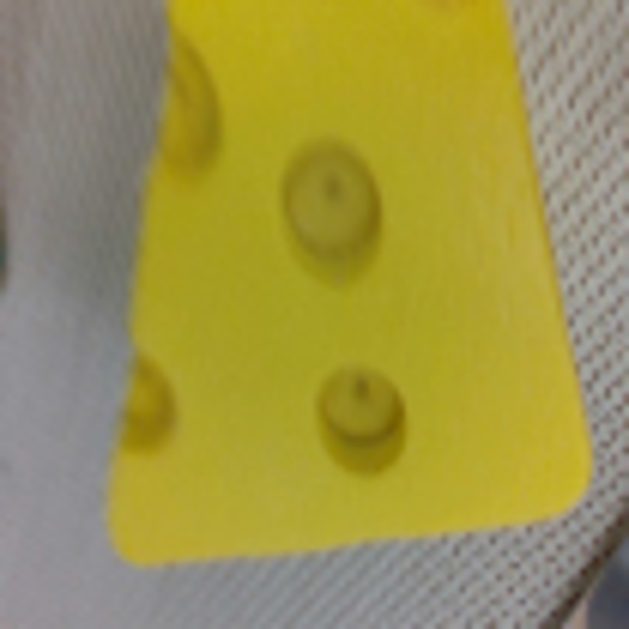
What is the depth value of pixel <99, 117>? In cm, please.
9.1 cm

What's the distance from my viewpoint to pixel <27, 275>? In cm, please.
9.7 cm

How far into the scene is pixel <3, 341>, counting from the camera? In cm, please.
10.0 cm

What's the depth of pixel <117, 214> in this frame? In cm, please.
9.6 cm

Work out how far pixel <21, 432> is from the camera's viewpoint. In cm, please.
10.6 cm

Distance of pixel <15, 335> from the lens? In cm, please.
10.0 cm

